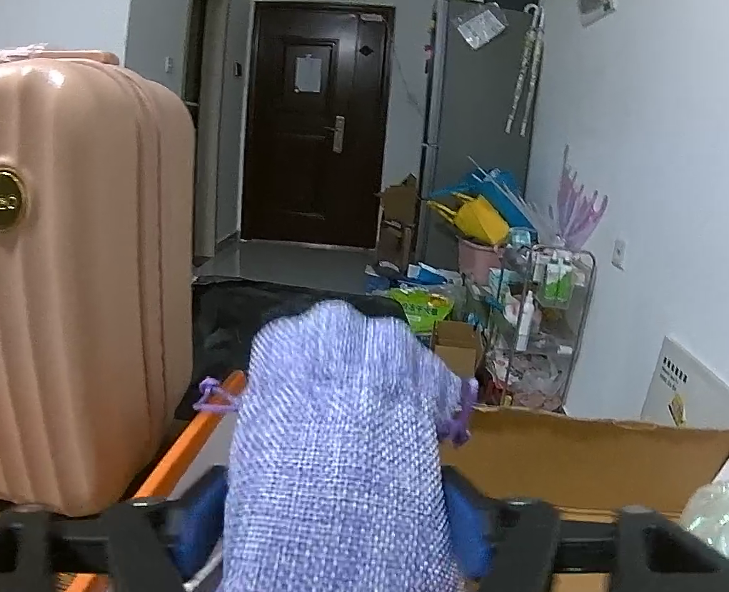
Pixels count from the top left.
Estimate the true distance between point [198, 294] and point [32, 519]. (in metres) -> Somewhere around 1.058 metres.
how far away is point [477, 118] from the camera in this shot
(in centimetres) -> It's 266.3 centimetres away.
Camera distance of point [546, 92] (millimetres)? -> I'd estimate 2443 millimetres.
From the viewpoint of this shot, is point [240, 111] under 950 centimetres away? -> yep
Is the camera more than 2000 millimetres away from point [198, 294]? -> nope
